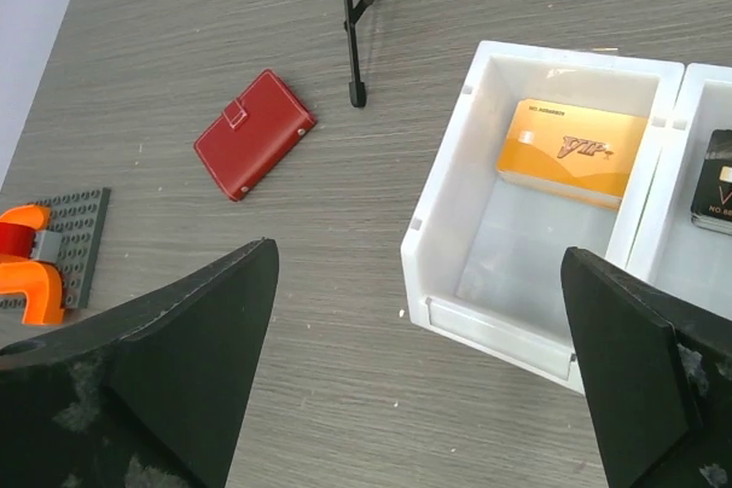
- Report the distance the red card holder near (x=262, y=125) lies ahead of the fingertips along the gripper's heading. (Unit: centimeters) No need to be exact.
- ~26 cm
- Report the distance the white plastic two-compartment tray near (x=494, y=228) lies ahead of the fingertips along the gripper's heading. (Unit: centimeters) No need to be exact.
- ~14 cm
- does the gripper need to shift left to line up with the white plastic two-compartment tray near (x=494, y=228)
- no
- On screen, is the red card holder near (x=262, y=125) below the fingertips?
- no
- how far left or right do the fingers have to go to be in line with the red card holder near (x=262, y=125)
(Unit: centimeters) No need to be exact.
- left by 14 cm
